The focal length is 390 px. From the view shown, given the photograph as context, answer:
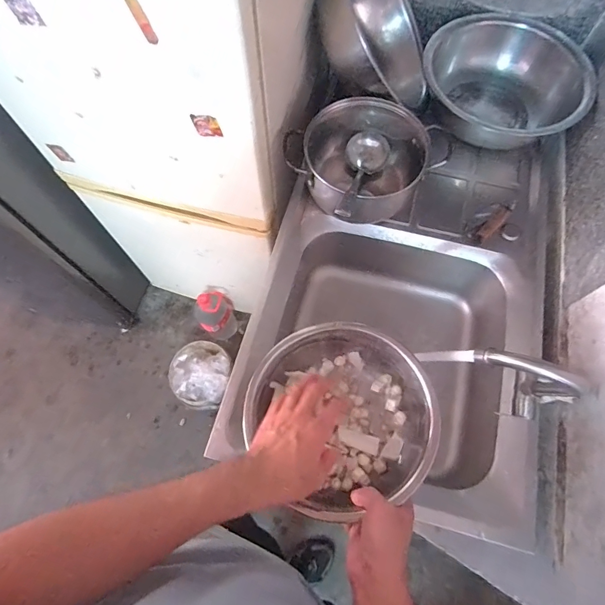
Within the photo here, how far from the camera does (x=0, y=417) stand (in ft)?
4.581

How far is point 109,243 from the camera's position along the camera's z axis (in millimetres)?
1474

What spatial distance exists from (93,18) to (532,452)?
859 millimetres

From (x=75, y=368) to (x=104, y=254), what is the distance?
1.460ft

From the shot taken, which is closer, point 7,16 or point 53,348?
point 7,16

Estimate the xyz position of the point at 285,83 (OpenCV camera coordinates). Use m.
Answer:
(-0.031, -0.397, 0.703)

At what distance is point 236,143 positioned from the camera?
62.5 centimetres

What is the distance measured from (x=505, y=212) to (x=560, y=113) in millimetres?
237

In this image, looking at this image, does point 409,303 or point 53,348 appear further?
point 53,348

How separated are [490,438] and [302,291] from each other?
0.465 metres

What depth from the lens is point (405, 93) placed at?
0.853m

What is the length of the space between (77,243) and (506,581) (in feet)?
5.094

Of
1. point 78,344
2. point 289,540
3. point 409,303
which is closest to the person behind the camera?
point 409,303

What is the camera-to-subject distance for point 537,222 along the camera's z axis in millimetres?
790

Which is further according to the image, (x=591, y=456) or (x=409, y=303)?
(x=409, y=303)

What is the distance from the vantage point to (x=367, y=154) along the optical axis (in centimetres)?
82.1

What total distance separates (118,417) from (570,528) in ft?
4.460

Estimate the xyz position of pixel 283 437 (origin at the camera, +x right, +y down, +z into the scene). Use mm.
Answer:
(-20, 146, 421)

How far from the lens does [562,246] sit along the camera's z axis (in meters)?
0.754

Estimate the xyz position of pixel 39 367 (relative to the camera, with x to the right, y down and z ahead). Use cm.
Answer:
(-99.4, 24.6, 146.1)

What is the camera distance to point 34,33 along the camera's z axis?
1.744 ft

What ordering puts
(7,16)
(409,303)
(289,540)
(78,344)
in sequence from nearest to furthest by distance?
(7,16)
(409,303)
(289,540)
(78,344)

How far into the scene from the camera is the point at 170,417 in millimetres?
1384
